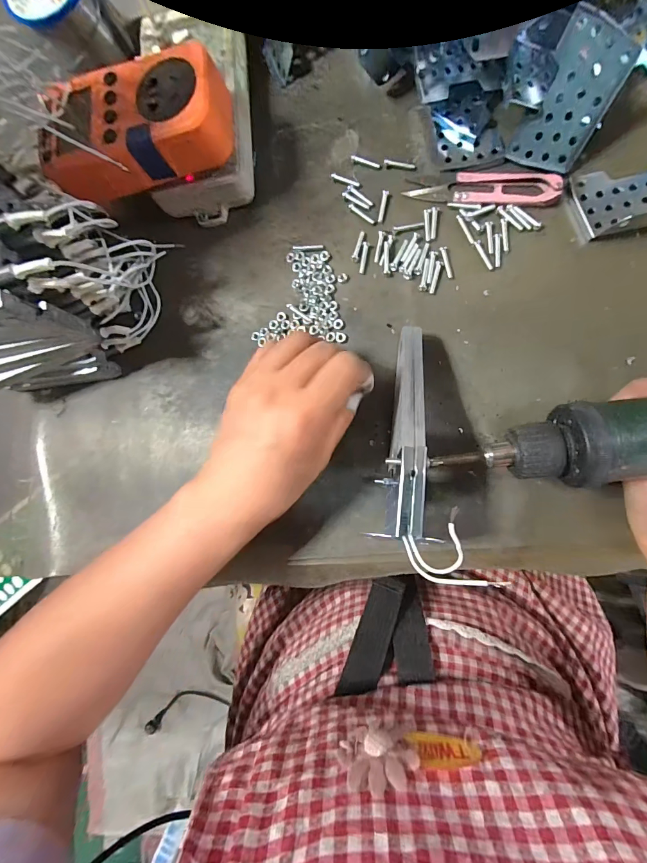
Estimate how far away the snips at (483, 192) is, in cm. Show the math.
Opposite edges: (405, 192), (564, 191)
True size ~ 10.9 cm
Size in the image = sqrt((564 - 405)**2 + (192 - 191)**2) = 159 px
Focal length ~ 370 px
Distance from the camera = focal length * true size / size in the image = 370 * 10.9 / 159 = 25.4 cm
